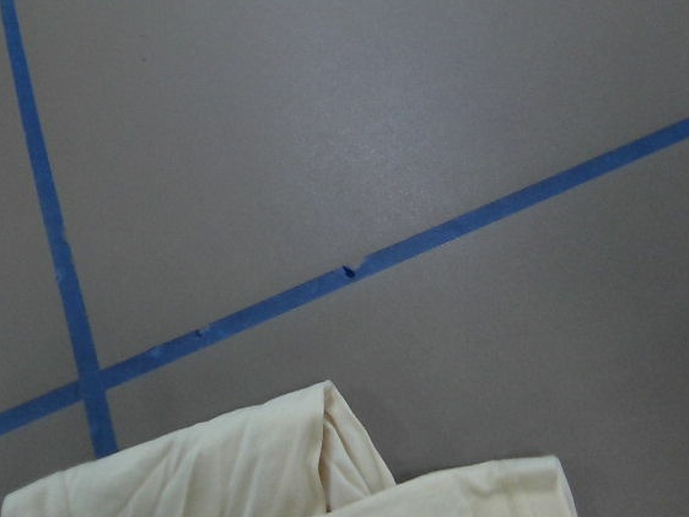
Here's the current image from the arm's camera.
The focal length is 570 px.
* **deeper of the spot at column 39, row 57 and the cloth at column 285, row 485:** the spot at column 39, row 57
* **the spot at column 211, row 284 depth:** 27.1cm
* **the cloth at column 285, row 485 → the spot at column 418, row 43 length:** 24.8cm
